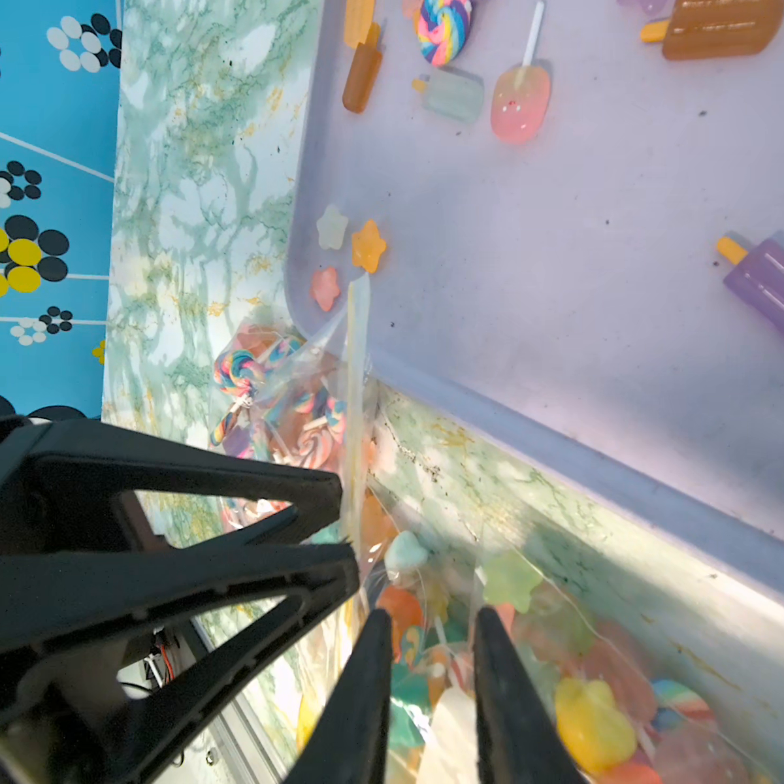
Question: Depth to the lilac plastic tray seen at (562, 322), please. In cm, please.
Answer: 15.2cm.

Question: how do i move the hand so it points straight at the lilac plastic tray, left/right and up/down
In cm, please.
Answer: 4.9cm to the right, 3.8cm up.

